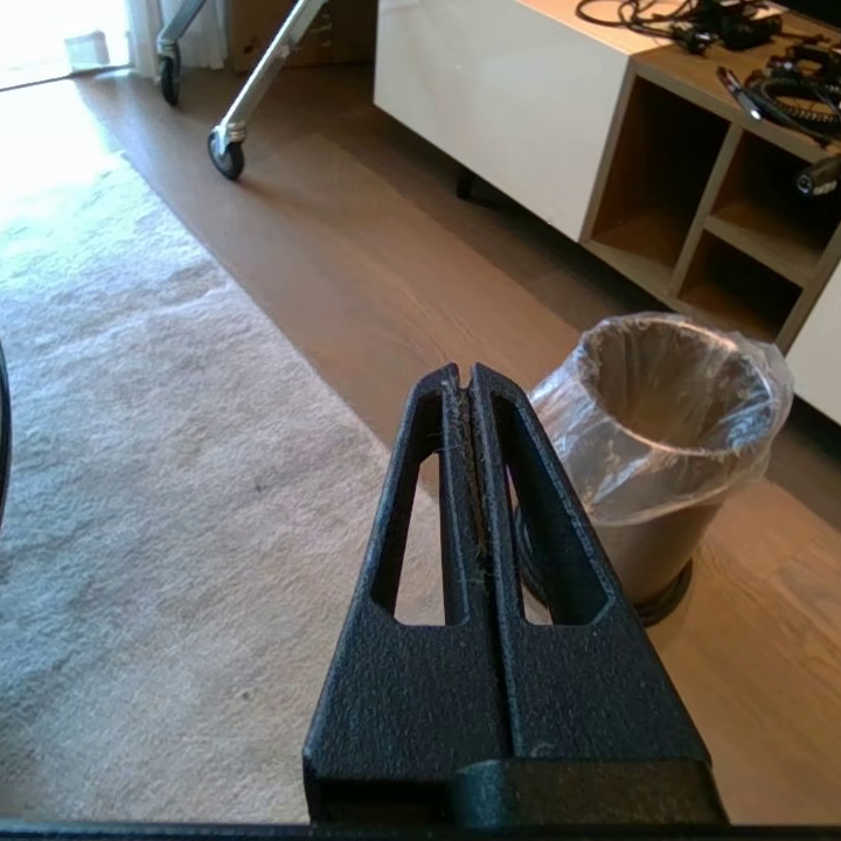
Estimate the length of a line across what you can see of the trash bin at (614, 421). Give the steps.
Physical span ≈ 19.8 cm
Opposite edges: (547, 377), (728, 496)
Apparent span = sqrt((728 - 547)^2 + (496 - 377)^2) = 217 px
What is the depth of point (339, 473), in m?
1.038
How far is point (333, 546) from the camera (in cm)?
95.9
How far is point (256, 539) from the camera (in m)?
0.958
